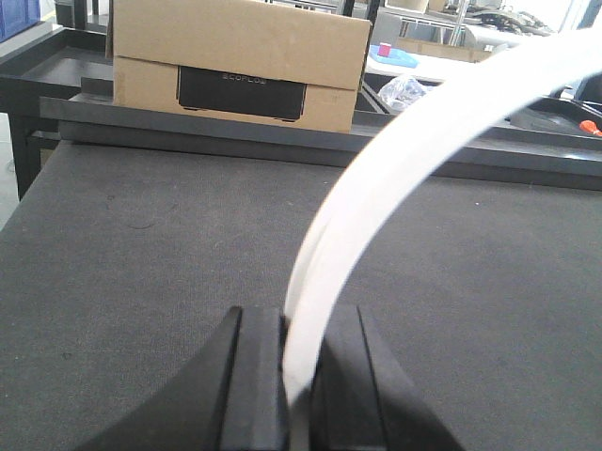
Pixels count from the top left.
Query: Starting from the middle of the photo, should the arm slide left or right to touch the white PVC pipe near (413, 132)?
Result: right
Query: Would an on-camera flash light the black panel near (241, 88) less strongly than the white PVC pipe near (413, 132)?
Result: yes
